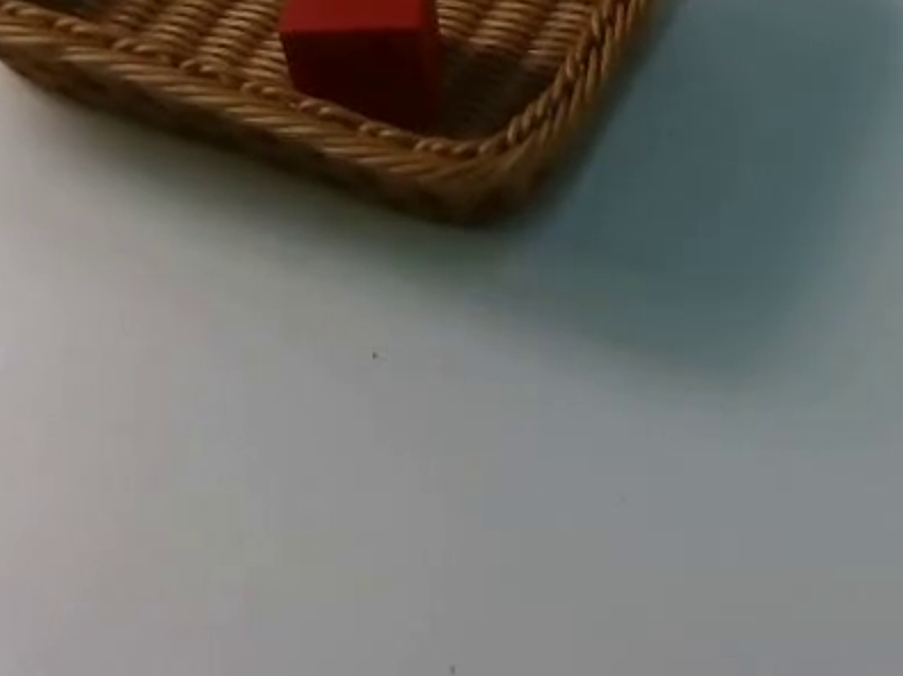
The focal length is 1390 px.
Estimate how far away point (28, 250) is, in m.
0.520
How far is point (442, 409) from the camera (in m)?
0.462
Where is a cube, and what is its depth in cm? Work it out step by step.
Location: (362, 19)
Opposite edges: (280, 33), (437, 33)
Span in the image = 437 - 280 = 157 px
Real span ≈ 5.7 cm
Depth = focal length × real span / span in the image = 1390 × 5.7 / 157 = 50.5 cm
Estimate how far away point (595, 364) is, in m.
0.469
